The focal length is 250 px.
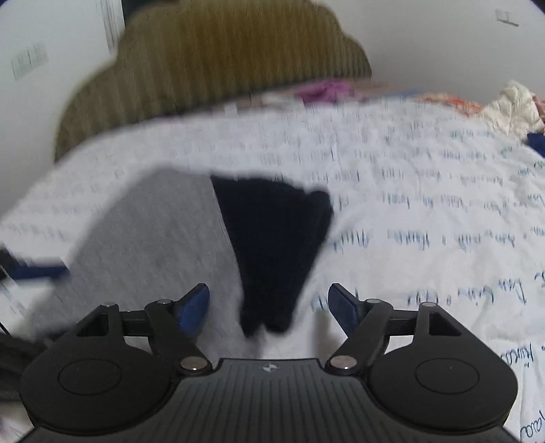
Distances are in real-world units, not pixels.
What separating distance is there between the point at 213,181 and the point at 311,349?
0.622 feet

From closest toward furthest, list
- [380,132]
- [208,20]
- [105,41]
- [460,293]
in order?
[460,293] < [380,132] < [105,41] < [208,20]

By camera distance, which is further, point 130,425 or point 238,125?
point 238,125

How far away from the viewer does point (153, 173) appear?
28.5 centimetres

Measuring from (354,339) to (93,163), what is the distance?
722mm

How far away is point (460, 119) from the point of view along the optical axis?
1.276ft

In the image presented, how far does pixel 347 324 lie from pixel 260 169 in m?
0.30

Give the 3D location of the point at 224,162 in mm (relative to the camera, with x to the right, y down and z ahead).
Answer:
(-73, -107, 404)

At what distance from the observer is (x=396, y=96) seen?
1.00 meters

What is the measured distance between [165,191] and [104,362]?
0.762ft

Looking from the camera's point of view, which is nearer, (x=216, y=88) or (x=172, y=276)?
(x=172, y=276)

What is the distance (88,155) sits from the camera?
2.013 feet

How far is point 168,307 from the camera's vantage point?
0.09 meters

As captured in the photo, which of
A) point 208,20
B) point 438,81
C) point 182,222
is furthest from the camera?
point 438,81

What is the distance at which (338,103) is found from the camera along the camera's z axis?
0.78 metres

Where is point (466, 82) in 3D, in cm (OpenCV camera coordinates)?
(131.2, -96.6, 110.4)

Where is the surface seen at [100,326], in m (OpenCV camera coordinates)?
(-0.062, 0.036, 0.074)

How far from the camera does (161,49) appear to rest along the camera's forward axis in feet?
2.67

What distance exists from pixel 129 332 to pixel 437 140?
495 millimetres

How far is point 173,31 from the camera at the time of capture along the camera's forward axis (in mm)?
798

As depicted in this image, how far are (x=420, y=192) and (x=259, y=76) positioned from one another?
1185 mm

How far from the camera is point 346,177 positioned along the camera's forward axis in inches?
12.82

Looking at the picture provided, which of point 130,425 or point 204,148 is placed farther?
point 204,148
